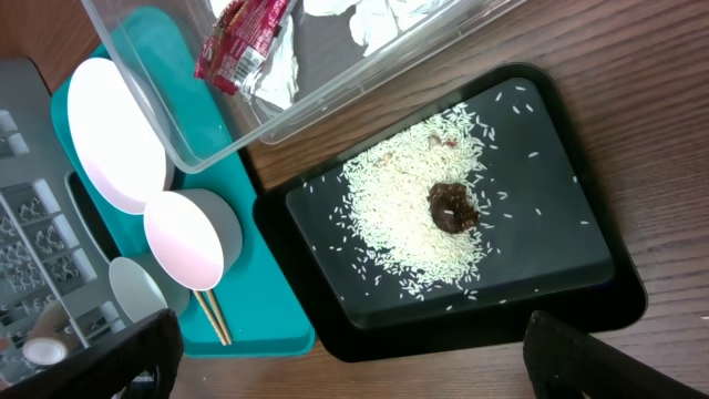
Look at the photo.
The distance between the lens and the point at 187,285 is 0.420 m.
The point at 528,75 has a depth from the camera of 0.239 m.
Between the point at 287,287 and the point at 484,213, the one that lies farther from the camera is the point at 287,287.
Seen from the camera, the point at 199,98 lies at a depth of 0.378 m.
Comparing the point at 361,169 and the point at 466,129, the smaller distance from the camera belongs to the point at 466,129.
